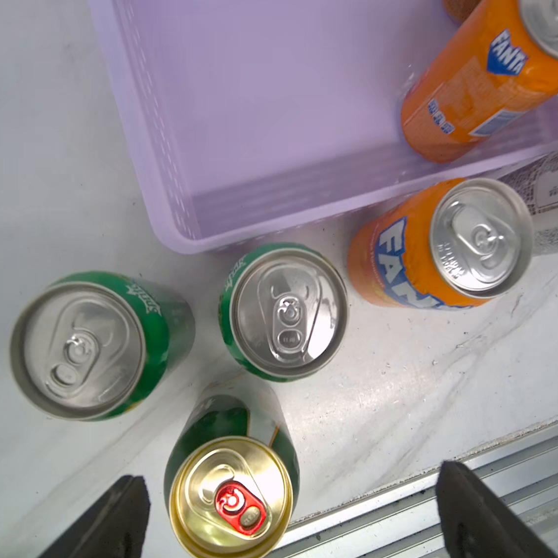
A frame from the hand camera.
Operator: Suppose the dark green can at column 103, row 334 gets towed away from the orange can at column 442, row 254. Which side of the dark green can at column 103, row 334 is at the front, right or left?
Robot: left
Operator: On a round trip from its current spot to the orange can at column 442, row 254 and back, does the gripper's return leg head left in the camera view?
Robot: yes
